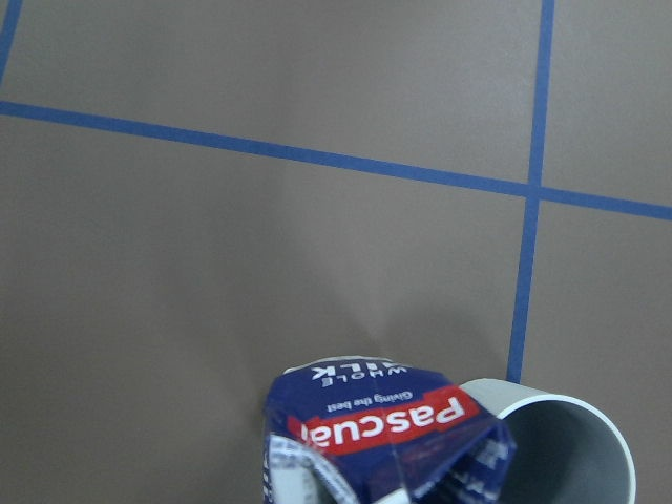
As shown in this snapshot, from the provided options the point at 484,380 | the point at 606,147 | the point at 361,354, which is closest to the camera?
the point at 484,380

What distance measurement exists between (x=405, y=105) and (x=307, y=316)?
0.168m

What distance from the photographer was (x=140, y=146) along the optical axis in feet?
1.134

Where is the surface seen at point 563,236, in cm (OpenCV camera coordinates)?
(16.2, -1.3, 34.9)

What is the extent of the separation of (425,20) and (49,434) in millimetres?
392

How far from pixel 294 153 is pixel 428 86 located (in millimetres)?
111

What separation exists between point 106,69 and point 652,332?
432 millimetres

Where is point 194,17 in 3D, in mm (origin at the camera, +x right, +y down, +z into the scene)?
(-104, -175, 359)

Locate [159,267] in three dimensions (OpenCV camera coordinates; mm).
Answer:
(-122, 8, 336)

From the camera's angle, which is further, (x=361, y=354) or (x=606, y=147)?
(x=606, y=147)

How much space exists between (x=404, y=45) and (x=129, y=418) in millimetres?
326

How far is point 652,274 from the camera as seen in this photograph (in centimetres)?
34.8

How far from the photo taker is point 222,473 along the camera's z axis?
0.322m

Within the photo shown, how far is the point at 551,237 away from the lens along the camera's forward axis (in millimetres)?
349

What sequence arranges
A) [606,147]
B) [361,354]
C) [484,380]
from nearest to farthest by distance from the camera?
[484,380] < [361,354] < [606,147]

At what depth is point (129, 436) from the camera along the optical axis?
0.322 meters

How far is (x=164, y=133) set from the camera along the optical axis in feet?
1.137

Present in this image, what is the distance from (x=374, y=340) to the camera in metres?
0.335

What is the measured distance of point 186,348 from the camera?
0.330 metres

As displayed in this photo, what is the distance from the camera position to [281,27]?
1.181ft

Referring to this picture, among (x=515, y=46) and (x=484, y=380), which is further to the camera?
(x=515, y=46)

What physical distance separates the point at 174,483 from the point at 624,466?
10.57 inches
